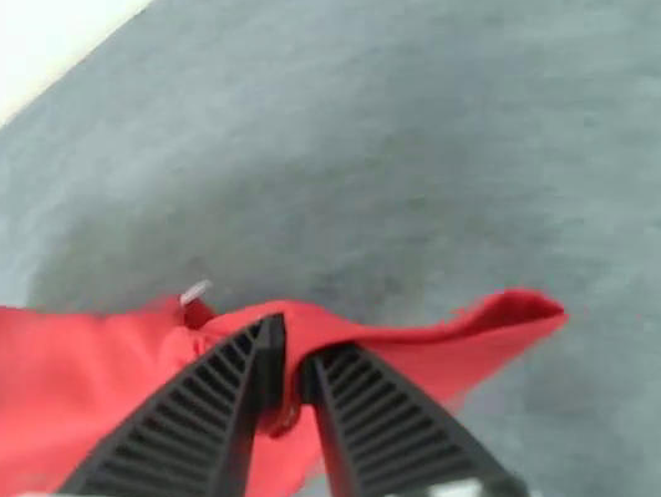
**Question:** I'm trying to figure out if the spot at pixel <339, 107> or the spot at pixel <192, 481> is closer to the camera. Which? Return JSON.
**Answer:** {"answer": "spot at pixel <192, 481>"}

**Question:** Of the spot at pixel <580, 167> and the spot at pixel <204, 455>, which one is farther from the camera? Return JSON.
**Answer:** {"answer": "spot at pixel <580, 167>"}

**Question:** Determine the distance from the spot at pixel <192, 481> to the spot at pixel <362, 39>. Measure in millimetres. Return JSON.
**Answer:** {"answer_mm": 278}

**Question:** In this image, is the spot at pixel <438, 50> over 700 millimeters away from the camera? Return JSON.
**Answer:** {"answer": false}

**Question:** Between the spot at pixel <362, 39> and the spot at pixel <560, 351>, which is nearer the lens? Return JSON.
**Answer:** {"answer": "spot at pixel <560, 351>"}

**Question:** Any idea how far the spot at pixel <204, 455> is from the spot at pixel <339, 107> in millimetres? Return JSON.
**Answer:** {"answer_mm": 250}

